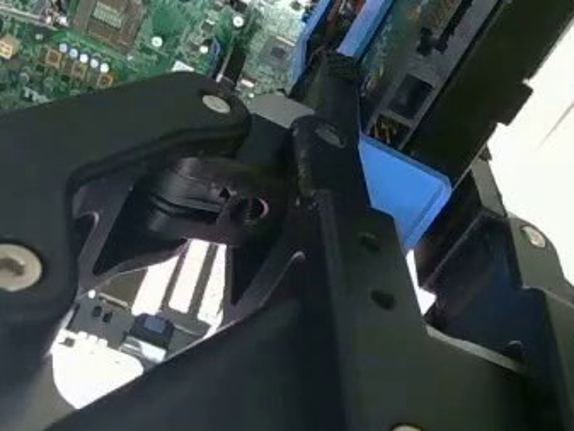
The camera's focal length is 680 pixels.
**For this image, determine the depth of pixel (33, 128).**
Estimated at 85 millimeters.

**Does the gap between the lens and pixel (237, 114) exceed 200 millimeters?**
No

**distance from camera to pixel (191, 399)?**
About 69 millimeters from the camera.

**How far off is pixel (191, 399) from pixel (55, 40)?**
My estimate is 440 millimeters.

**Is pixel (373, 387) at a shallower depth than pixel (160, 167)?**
Yes

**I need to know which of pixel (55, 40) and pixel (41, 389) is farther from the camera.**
Pixel (55, 40), it's more distant.

